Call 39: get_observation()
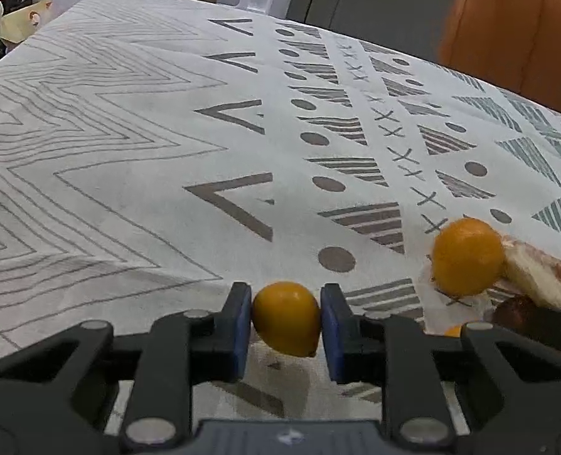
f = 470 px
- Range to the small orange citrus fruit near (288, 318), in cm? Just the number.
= 13.3
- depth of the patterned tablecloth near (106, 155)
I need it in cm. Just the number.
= 22.4
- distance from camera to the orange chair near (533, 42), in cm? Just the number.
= 72.1
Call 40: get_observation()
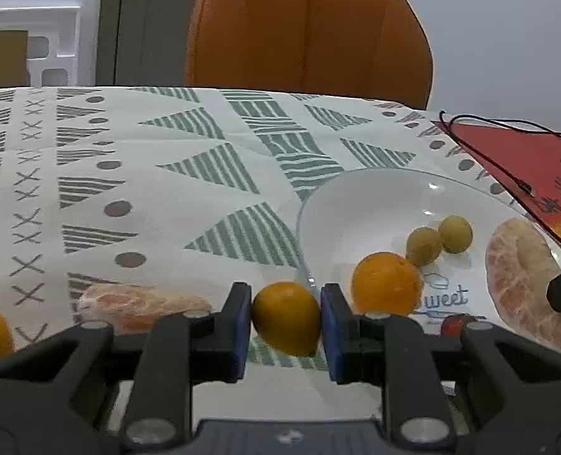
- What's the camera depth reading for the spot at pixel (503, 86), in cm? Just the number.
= 100.8
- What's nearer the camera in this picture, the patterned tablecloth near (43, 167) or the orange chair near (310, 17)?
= patterned tablecloth
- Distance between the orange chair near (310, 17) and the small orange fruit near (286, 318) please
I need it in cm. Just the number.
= 75.0
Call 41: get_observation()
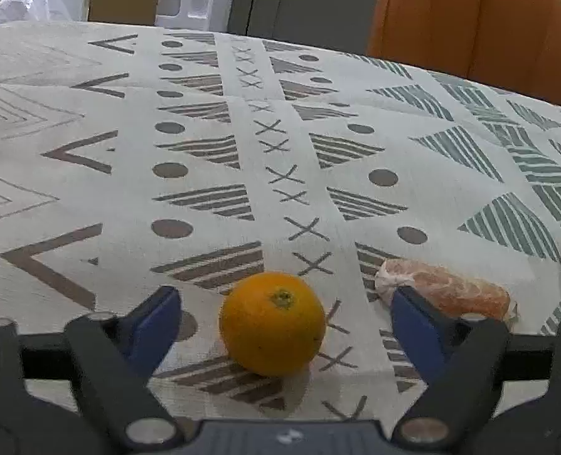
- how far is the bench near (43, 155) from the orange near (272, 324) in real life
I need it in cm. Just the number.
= 16.6
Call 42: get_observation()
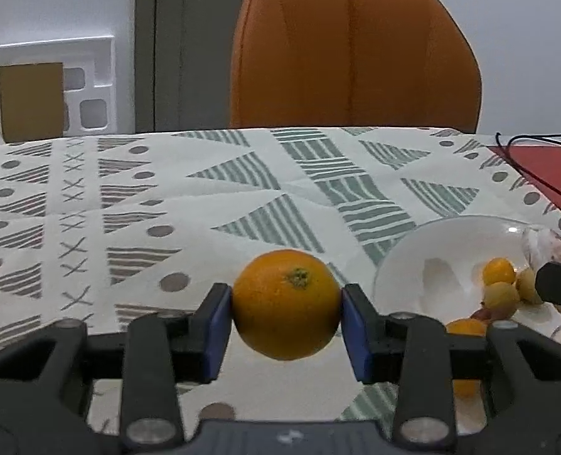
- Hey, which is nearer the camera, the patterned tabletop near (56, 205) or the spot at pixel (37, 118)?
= patterned tabletop near (56, 205)
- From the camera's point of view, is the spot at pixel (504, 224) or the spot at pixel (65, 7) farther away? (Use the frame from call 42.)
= spot at pixel (65, 7)
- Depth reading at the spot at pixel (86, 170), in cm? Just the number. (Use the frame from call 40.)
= 32.3
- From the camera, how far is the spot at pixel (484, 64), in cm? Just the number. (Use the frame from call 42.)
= 114.9
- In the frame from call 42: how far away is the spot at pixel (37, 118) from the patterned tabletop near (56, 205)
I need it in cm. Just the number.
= 136.2
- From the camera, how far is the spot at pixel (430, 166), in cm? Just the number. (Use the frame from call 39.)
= 30.6
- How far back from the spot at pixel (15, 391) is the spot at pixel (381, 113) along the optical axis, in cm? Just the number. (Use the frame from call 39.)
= 27.4
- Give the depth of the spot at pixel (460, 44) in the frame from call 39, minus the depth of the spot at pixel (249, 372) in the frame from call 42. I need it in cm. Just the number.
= 38.5
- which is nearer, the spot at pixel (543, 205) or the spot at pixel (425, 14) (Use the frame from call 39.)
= spot at pixel (543, 205)
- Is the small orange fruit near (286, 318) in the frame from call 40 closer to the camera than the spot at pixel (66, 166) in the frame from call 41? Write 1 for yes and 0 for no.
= 1
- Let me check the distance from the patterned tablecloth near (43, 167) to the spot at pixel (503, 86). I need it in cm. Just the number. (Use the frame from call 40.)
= 104.2
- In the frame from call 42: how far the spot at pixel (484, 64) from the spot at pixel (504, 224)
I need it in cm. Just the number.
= 102.0
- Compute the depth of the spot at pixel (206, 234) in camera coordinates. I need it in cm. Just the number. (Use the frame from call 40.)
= 30.3
